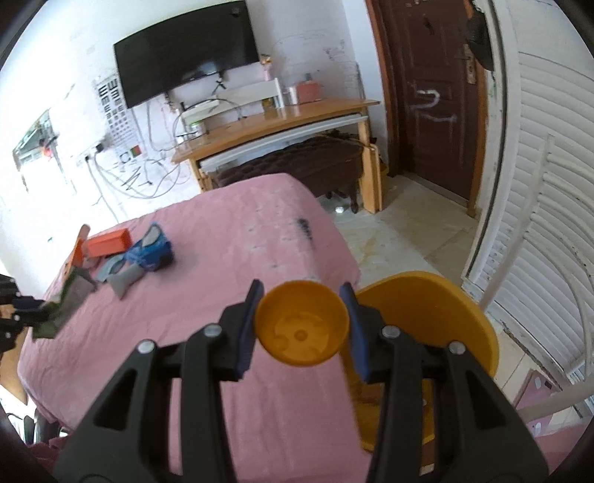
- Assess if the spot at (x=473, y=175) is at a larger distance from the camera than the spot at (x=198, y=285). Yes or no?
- yes
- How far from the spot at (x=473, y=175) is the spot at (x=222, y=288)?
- 166.1 cm
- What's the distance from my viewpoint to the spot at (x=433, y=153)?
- 145.3 cm
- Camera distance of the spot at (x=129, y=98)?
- 98.6 cm
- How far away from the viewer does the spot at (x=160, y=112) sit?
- 118.2 cm
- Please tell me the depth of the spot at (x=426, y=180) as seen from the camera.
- 163.3 cm
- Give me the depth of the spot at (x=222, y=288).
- 19.1 cm
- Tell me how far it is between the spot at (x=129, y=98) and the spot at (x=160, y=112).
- 27.2 cm
